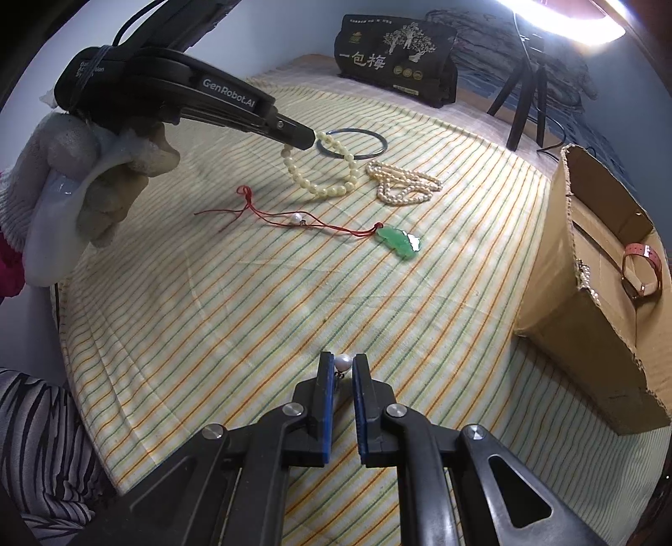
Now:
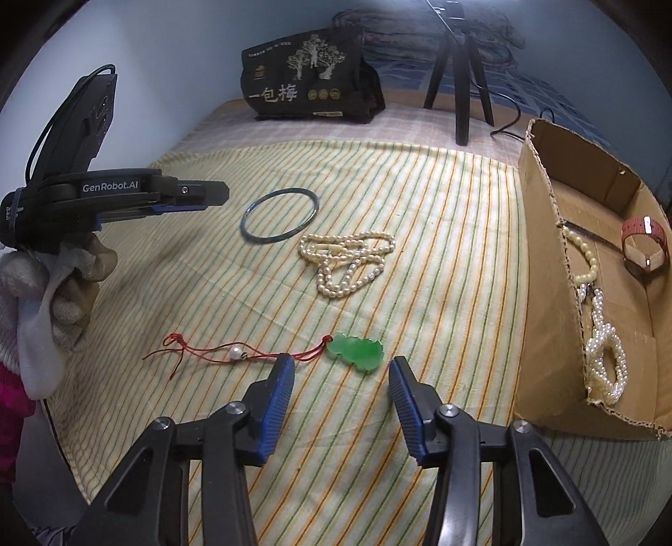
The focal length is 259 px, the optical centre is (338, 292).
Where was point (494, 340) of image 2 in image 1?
[505, 273]
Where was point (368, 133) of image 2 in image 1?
[436, 114]
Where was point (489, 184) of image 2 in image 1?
[524, 180]
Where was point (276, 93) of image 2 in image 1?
[365, 58]
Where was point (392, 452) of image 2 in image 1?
[411, 324]
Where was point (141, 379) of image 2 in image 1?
[184, 231]
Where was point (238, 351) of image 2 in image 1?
[299, 217]
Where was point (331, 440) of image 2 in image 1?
[362, 300]
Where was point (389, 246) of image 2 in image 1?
[438, 187]
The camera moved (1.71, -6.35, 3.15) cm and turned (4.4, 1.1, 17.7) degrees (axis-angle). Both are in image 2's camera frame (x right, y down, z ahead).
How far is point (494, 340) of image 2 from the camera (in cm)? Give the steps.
Same point in image 1: (505, 273)
Lens distortion: too large to triangulate
Depth ≈ 12.6 cm
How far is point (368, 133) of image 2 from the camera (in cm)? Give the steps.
Same point in image 1: (436, 114)
Lens distortion: too large to triangulate
Depth ≈ 27.4 cm
